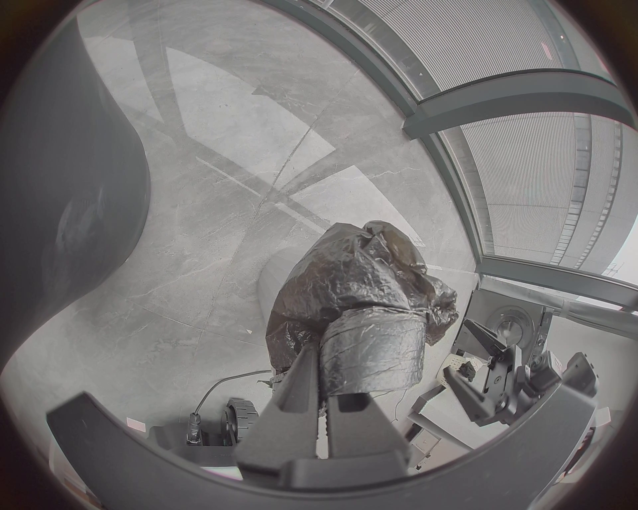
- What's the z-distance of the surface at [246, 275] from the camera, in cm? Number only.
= 34.3
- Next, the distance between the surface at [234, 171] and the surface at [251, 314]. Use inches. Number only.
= 12.1
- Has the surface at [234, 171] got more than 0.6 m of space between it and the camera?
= No.
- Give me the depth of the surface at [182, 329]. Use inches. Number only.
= 11.2
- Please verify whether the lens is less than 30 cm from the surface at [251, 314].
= No.
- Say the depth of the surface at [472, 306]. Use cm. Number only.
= 121.4
